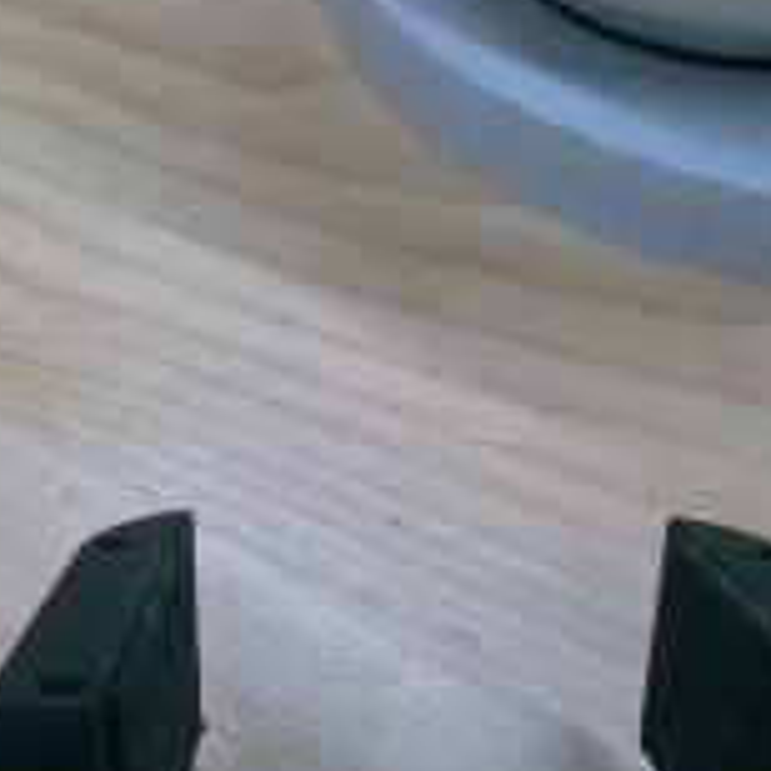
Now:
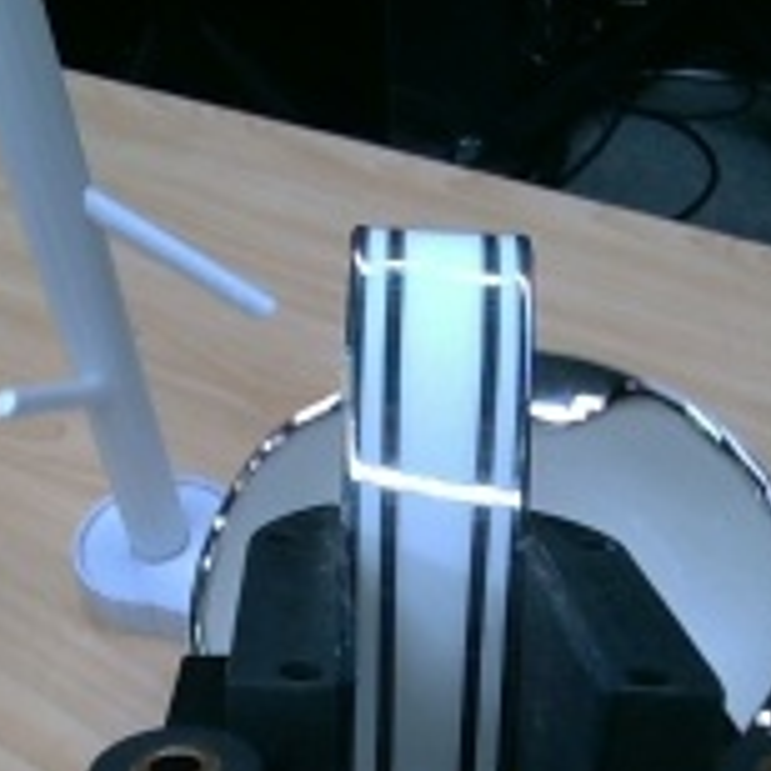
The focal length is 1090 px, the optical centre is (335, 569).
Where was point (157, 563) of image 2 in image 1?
out of view
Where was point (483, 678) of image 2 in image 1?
moved
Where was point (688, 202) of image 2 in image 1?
out of view
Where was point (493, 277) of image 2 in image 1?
out of view
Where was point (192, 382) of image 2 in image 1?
out of view
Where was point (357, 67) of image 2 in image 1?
out of view
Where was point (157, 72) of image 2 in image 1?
out of view
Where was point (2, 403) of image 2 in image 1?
out of view
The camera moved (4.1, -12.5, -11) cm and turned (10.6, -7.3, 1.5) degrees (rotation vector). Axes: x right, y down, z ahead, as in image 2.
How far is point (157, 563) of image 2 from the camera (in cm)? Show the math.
In image 1: out of view, so can't triangulate
Estimated depth ≈ 35.6 cm
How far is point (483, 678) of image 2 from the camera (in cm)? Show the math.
In image 1: it moved, so can't triangulate
Estimated depth ≈ 9.3 cm
